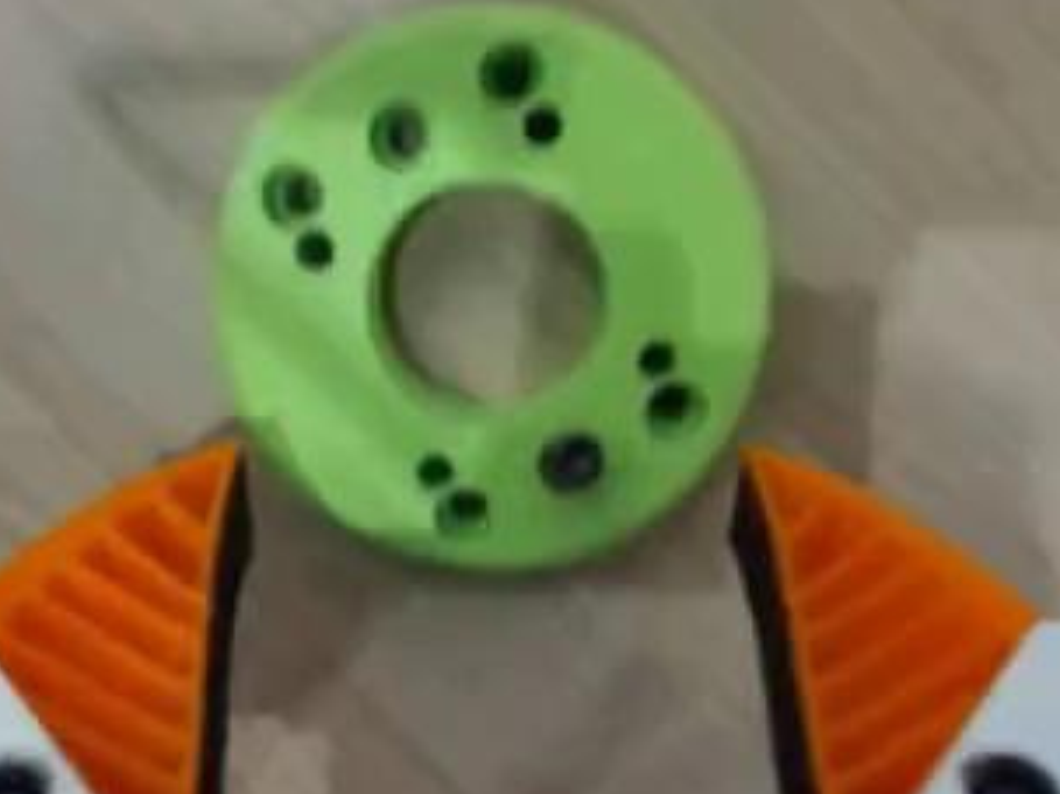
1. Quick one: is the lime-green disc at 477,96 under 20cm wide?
yep
